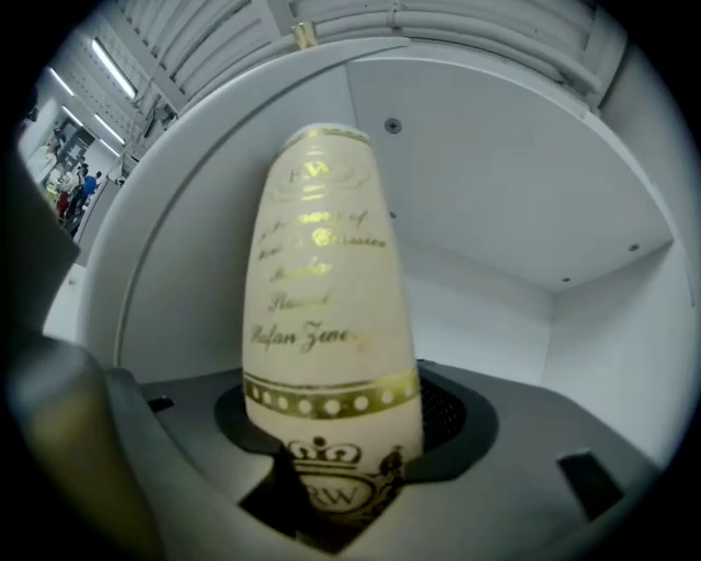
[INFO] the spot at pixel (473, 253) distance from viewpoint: 22.3 cm
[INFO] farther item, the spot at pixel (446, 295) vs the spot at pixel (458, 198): The spot at pixel (446, 295)
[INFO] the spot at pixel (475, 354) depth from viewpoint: 19.9 cm
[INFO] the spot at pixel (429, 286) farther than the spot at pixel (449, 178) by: 10.2 cm
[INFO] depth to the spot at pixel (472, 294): 22.3 cm
